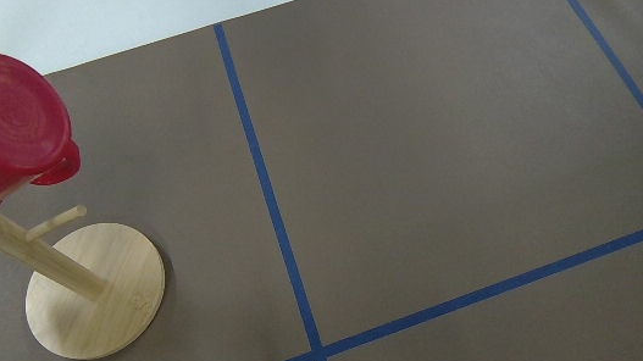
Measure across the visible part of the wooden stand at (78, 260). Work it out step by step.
Actual size ≈ 11.0 cm
Endpoints: (26, 297), (128, 227)
Size in pixels = √((128 - 26)² + (297 - 227)²) = 124 px
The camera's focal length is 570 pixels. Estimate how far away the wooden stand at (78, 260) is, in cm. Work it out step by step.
Distance = focal length · actual size / size in pixels = 570 · 11.0 / 124 = 50.6 cm
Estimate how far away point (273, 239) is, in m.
0.551
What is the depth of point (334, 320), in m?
0.514
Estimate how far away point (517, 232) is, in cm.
54.1
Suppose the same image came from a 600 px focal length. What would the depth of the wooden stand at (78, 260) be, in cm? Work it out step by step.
Distance = focal length · actual size / size in pixels = 600 · 11.0 / 124 = 53.2 cm
